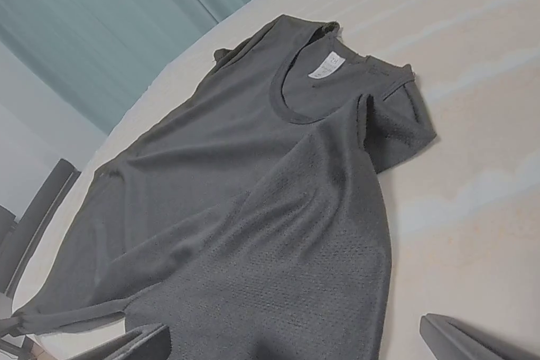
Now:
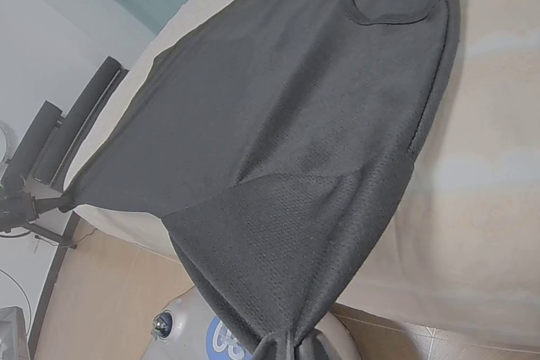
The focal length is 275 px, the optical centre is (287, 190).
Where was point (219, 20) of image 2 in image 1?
[145, 145]
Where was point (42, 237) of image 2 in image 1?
[0, 350]
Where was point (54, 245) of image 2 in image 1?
[13, 358]
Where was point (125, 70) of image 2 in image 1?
[77, 172]
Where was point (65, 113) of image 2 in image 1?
[18, 217]
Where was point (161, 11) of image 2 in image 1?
[113, 112]
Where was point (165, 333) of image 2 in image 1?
out of view
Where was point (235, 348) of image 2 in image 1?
out of view
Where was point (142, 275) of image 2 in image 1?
out of view
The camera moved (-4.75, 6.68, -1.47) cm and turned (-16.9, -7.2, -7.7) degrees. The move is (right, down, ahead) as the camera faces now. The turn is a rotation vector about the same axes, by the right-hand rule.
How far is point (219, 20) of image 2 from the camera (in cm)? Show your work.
Same point in image 1: (145, 145)
Lens distortion: too large to triangulate
Depth ≈ 42.4 cm
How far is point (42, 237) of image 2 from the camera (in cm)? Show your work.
Same point in image 1: (0, 350)
Lens distortion: too large to triangulate
Depth ≈ 179.9 cm
